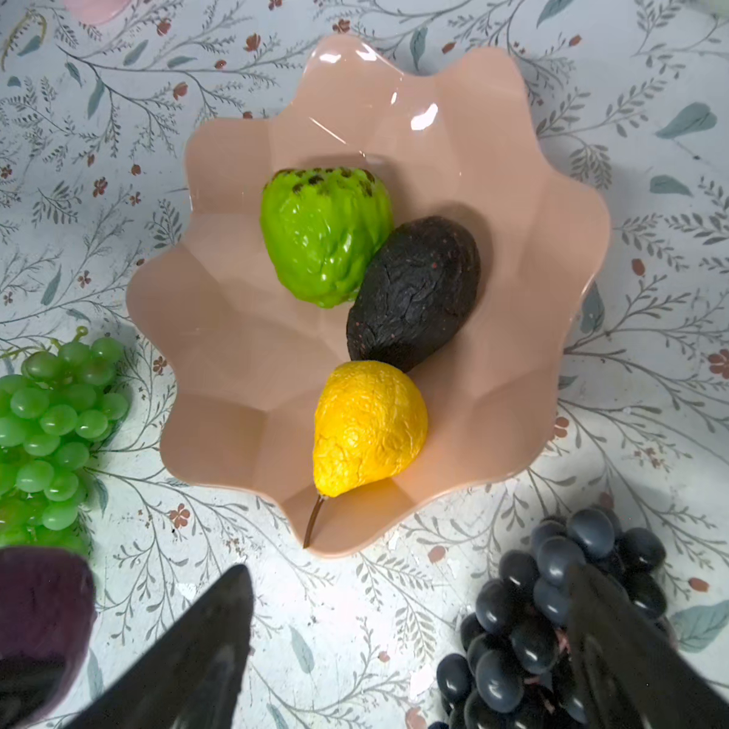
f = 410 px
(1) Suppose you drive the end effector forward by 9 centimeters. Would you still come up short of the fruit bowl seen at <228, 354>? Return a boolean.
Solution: true
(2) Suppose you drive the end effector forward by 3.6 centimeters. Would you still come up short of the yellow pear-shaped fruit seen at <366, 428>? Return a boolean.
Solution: true
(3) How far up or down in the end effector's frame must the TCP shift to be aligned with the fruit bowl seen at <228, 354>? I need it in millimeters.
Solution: The up/down move of the end effector in its own frame that lines it up with the fruit bowl seen at <228, 354> is 21 millimeters down.
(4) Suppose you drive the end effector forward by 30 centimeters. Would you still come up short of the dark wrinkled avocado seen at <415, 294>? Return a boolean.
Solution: false
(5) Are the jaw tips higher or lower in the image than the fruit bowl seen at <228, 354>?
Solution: In the image, the jaw tips appear lower than the fruit bowl seen at <228, 354>.
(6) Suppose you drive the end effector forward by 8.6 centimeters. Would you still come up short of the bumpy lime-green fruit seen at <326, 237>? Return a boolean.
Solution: true
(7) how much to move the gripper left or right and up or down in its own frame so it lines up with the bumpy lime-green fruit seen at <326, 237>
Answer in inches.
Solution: It's 1.8 inches to the left and 1.8 inches up.
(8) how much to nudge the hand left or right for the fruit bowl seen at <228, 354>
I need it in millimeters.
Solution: Probably 115 millimeters to the left.
